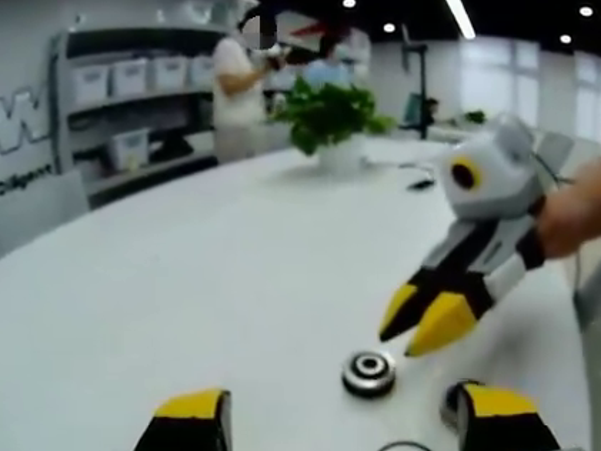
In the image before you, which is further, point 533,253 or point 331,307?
point 331,307

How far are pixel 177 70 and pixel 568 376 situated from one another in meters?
2.557

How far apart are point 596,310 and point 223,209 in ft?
2.352

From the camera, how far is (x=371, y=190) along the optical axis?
72.9 cm

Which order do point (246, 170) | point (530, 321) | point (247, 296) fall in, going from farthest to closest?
point (246, 170), point (247, 296), point (530, 321)

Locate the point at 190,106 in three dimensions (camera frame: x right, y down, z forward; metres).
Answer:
(-1.119, -1.194, 2.743)

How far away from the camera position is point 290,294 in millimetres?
343

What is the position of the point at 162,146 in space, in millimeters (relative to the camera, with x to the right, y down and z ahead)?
(-1171, -674, 2310)

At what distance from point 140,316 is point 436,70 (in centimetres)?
562.7

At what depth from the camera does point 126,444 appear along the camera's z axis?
6.31 inches

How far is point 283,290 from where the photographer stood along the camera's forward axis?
35.4 cm

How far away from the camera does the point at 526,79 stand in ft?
11.557

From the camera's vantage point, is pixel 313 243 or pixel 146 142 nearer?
pixel 313 243

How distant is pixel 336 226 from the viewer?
1.734 ft

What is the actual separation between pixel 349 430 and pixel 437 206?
529 mm

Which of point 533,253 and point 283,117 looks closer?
point 533,253

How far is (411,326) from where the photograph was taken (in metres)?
0.207

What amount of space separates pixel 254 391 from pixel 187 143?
2.584 metres

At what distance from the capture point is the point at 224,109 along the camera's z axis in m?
1.560

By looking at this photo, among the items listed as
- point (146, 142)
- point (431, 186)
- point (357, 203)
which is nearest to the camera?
point (357, 203)

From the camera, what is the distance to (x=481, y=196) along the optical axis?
0.200 m

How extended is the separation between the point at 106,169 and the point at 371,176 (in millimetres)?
2320

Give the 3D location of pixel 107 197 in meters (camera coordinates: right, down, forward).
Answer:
(-1.680, -0.272, 2.251)
